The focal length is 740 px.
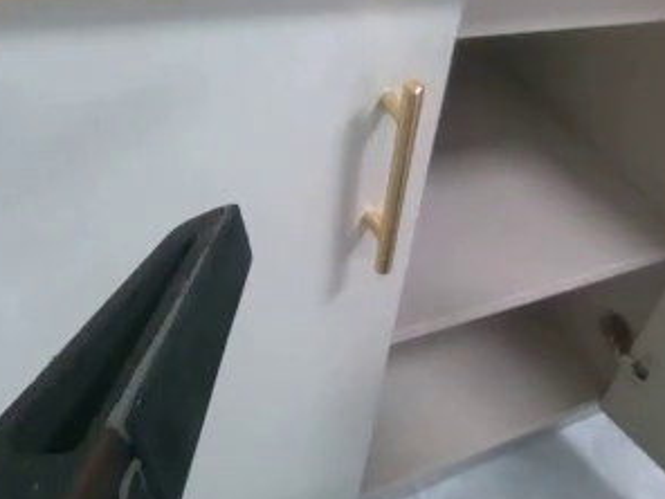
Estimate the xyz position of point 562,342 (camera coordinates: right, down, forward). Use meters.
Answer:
(0.319, 0.130, 0.985)

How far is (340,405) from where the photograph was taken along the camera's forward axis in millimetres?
642

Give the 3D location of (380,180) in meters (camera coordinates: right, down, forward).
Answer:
(0.032, -0.043, 0.467)

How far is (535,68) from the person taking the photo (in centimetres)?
93.8

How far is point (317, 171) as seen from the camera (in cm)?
43.7

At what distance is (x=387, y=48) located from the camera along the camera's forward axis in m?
0.392

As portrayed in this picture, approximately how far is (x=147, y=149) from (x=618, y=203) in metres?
0.593

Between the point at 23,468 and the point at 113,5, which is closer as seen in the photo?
the point at 23,468

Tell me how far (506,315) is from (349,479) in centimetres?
36.1

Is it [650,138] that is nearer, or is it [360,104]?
[360,104]

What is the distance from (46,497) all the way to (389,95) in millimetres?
361

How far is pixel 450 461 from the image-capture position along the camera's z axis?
85.9 centimetres

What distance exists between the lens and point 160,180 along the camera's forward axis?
1.305 feet

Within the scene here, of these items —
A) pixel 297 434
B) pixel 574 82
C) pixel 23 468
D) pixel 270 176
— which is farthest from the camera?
pixel 574 82

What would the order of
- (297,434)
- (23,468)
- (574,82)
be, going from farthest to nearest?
(574,82), (297,434), (23,468)

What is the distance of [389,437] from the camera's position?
0.863 m

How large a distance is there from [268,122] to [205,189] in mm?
51

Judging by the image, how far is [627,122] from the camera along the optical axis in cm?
80.1

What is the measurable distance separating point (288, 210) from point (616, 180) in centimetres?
52.7

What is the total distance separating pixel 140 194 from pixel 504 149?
1.811ft

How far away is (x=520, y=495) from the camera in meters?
0.964

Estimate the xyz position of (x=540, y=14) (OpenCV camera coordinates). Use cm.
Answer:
(12.4, -14.0, 42.6)

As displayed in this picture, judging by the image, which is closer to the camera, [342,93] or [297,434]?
[342,93]
